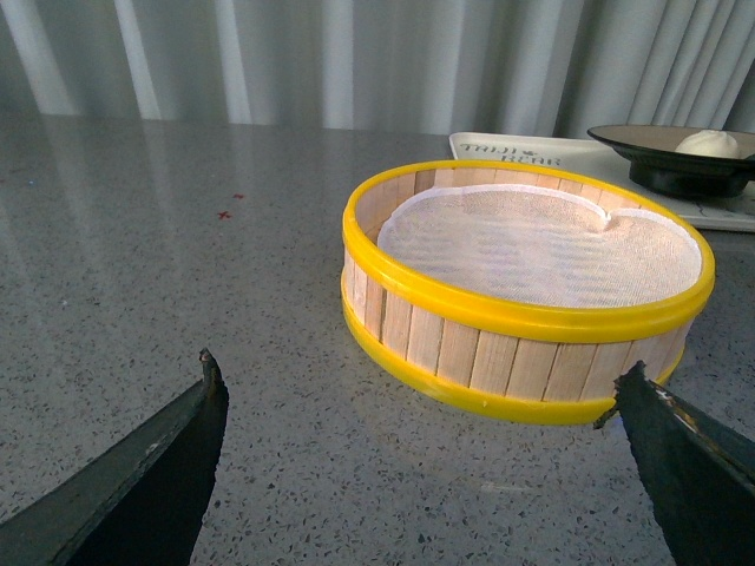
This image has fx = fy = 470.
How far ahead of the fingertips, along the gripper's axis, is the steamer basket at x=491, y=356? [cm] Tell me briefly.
9.5 centimetres in the pointing direction.
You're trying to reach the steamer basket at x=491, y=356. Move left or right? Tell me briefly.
Easy: right.
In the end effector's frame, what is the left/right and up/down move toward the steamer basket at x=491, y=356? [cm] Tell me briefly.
Move 4.4 centimetres to the right and 6.6 centimetres down.
